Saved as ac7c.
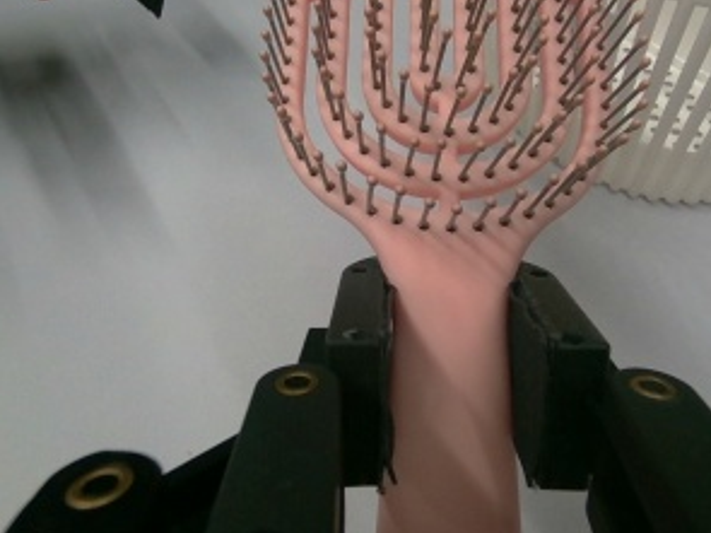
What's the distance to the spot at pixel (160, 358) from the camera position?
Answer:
Close to 194 millimetres.
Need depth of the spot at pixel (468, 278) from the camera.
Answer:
It's about 84 millimetres away.
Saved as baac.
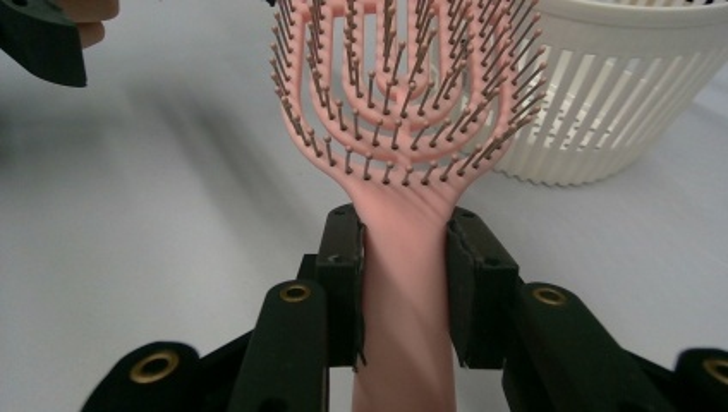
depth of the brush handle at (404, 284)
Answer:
It's 82 millimetres away.
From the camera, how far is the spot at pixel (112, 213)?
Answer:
Looks like 217 millimetres.
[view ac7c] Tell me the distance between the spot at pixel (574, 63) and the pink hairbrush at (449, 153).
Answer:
Estimated: 27 millimetres.
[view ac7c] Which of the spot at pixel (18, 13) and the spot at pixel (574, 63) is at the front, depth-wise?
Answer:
The spot at pixel (574, 63) is closest.
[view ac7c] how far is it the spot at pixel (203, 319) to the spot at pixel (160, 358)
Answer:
About 20 millimetres apart.
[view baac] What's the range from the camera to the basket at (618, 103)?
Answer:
162 millimetres, roughly.
